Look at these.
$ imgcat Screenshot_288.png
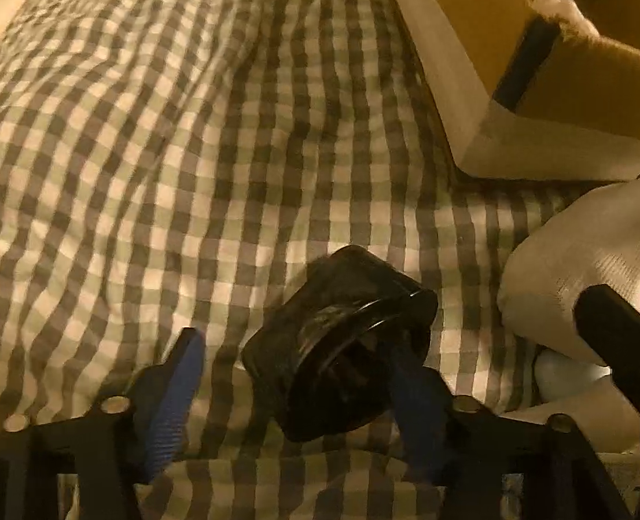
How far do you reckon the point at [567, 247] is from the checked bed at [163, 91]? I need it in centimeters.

About 20.0 centimeters

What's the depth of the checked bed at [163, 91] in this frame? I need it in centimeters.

About 15.6 centimeters

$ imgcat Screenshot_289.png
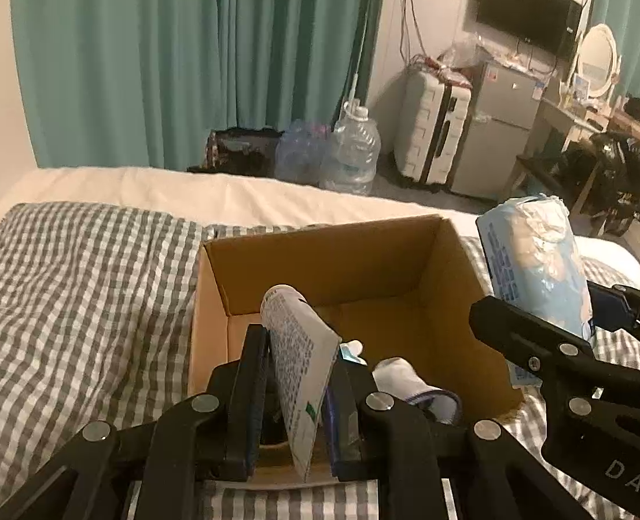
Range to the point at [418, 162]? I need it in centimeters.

About 176.4 centimeters

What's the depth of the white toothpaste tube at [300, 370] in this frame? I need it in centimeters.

About 8.9 centimeters

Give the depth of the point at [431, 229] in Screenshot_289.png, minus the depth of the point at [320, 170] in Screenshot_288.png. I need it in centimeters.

14.1 centimeters

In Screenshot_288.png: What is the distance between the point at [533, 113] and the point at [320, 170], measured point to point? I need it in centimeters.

About 10.1 centimeters

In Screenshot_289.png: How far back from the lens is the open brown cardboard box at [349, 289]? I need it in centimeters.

About 34.9 centimeters

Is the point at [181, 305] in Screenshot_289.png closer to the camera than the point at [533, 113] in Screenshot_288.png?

No

